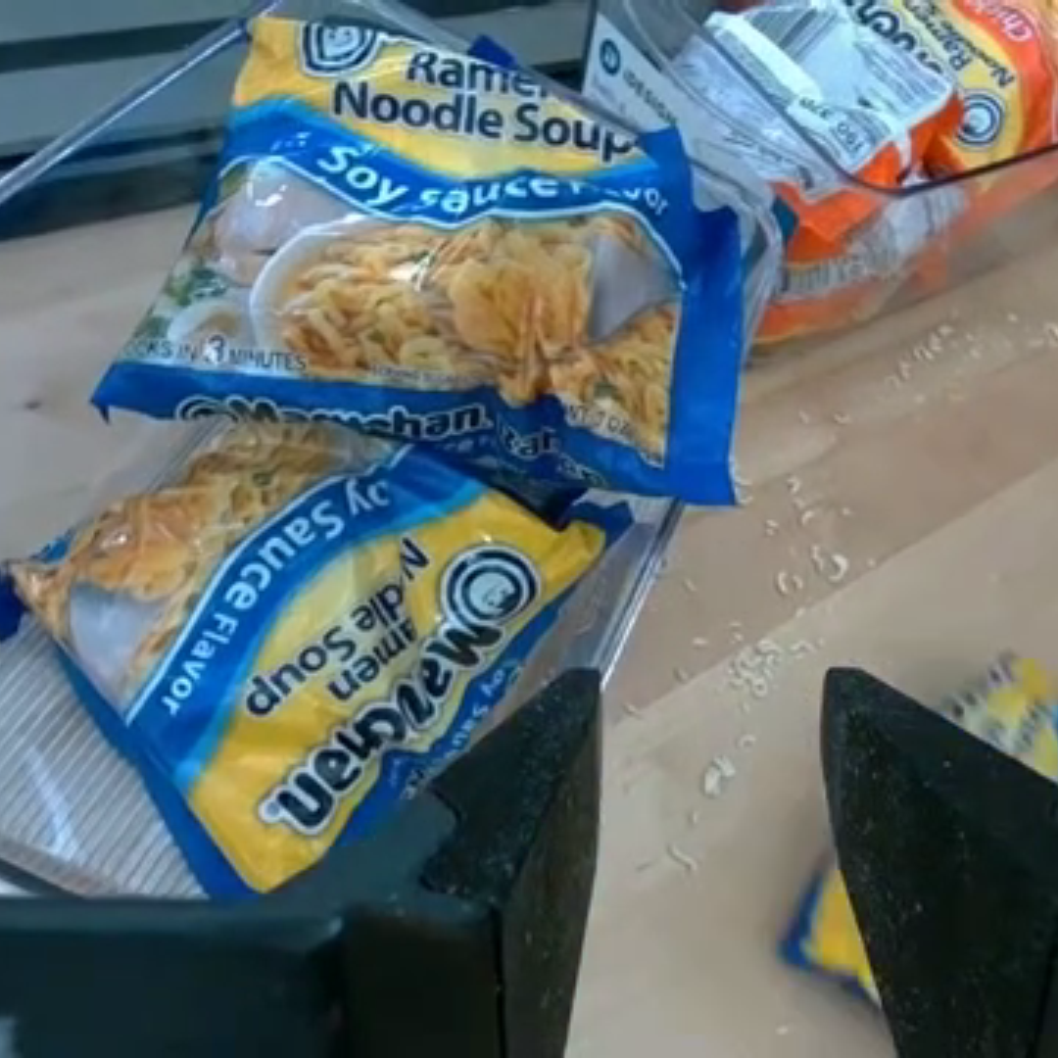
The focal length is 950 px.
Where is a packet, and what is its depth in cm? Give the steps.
Location: (451, 289)
Opposite edges: (202, 212), (742, 299)
Size in the image = √((742 − 202)² + (299 − 212)²) = 547 px
Real size ≈ 11.6 cm
Distance = focal length × real size ÷ size in the image = 950 × 11.6 ÷ 547 = 20.1 cm
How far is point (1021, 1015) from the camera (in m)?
0.062
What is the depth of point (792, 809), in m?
0.289
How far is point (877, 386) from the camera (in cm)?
39.7
